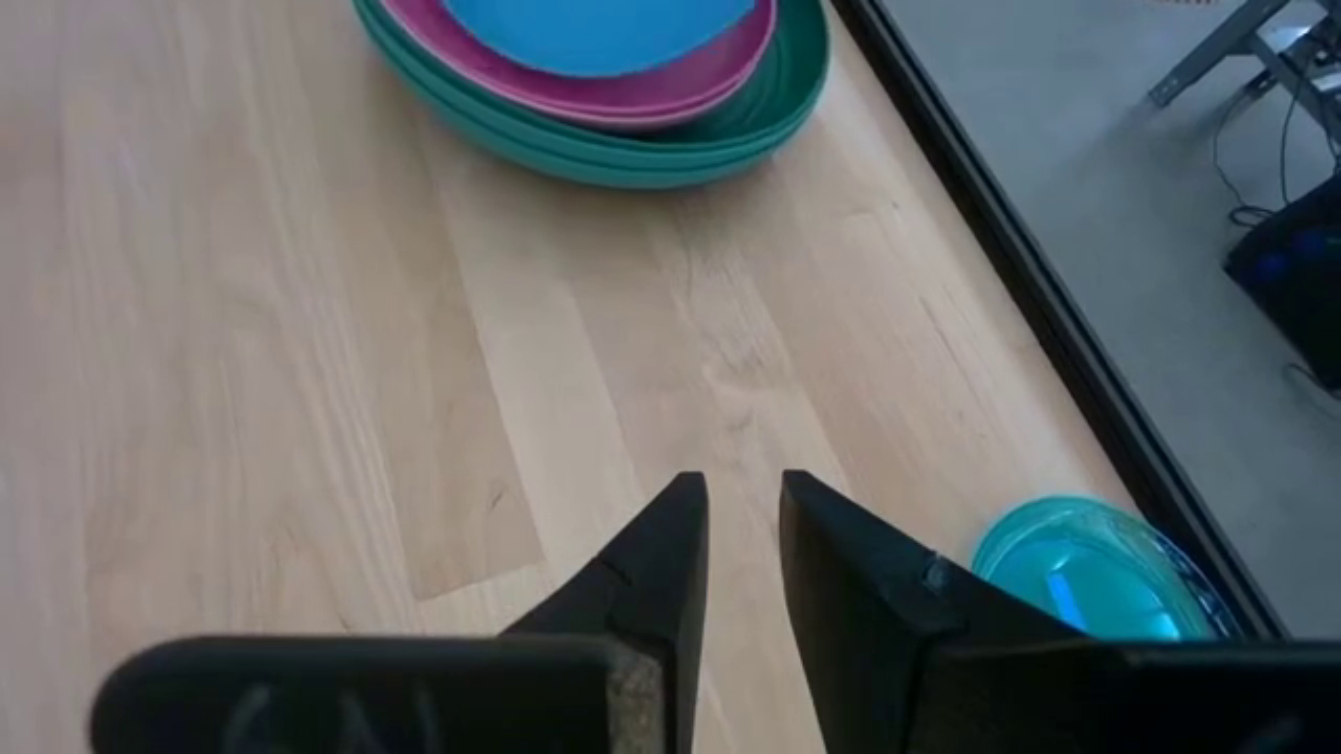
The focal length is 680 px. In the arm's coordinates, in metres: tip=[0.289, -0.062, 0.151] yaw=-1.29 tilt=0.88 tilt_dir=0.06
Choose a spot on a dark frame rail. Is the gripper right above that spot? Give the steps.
Dark frame rail: pixel (1170, 503)
Going straight down, the gripper lands at: (587, 639)
Gap right in the image ≈ 0.291 m
Gap up in the image ≈ 0.072 m
Image right, in the arm's axes = (cos(yaw), sin(yaw)) = (cos(-1.29), sin(-1.29)) = (0.277, -0.961)
Image up, in the arm's axes = (-sin(yaw), cos(yaw)) = (0.961, 0.277)
Move = gap right * image right + gap up * image up = 0.291 * (0.277, -0.961) + 0.072 * (0.961, 0.277) = (0.150, -0.260) m
New position = tip + move = (0.289, -0.062) + (0.150, -0.260) = (0.439, -0.322) m
Distance to move = sqrt(0.150^2 + (-0.260)^2) = 0.300 m
Lined up (within 0.02 m)? 0.300 >= 0.02, so no
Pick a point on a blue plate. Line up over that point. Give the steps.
Blue plate: pixel (570, 38)
Going straight down, the gripper lands at: (587, 639)
Gap right in the image ≈ -0.033 m
Gap up in the image ≈ 0.251 m
Image right, in the arm's axes = (cos(yaw), sin(yaw)) = (cos(-1.29), sin(-1.29)) = (0.277, -0.961)
Image up, in the arm's axes = (-sin(yaw), cos(yaw)) = (0.961, 0.277)
Move = gap right * image right + gap up * image up = -0.033 * (0.277, -0.961) + 0.251 * (0.961, 0.277) = (0.232, 0.101) m
New position = tip + move = (0.289, -0.062) + (0.232, 0.101) = (0.521, 0.039) m
Distance to move = sqrt(0.232^2 + 0.101^2) = 0.253 m
Lined up before moving (within 0.02 m)? 0.253 >= 0.02, so no
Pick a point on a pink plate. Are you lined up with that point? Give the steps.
Pink plate: pixel (654, 97)
Going straight down, the gripper lands at: (587, 639)
Gap right in the image ≈ 0.007 m
Gap up in the image ≈ 0.219 m
Image right, in the arm's axes = (cos(yaw), sin(yaw)) = (cos(-1.29), sin(-1.29)) = (0.277, -0.961)
Image up, in the arm's axes = (-sin(yaw), cos(yaw)) = (0.961, 0.277)
Move = gap right * image right + gap up * image up = 0.007 * (0.277, -0.961) + 0.219 * (0.961, 0.277) = (0.212, 0.054) m
New position = tip + move = (0.289, -0.062) + (0.212, 0.054) = (0.501, -0.008) m
Distance to move = sqrt(0.212^2 + 0.054^2) = 0.219 m
Lined up (within 0.02 m)? 0.219 >= 0.02, so no
